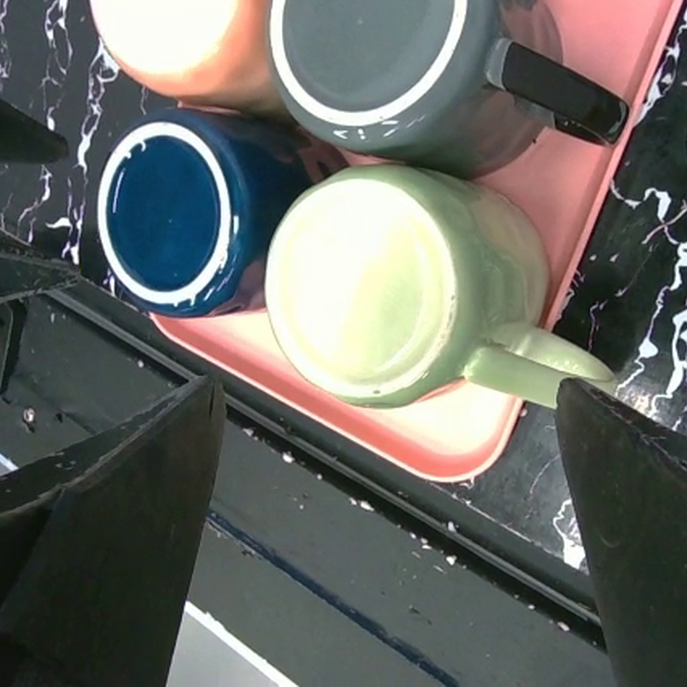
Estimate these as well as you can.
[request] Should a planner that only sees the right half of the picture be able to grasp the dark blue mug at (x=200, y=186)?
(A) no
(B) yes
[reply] (A) no
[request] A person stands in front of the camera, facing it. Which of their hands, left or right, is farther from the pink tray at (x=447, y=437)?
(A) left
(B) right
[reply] (B) right
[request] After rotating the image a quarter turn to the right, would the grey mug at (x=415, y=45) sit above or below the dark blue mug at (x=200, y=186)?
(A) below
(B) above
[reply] (A) below
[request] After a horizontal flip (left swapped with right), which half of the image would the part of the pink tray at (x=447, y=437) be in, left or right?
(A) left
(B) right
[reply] (A) left
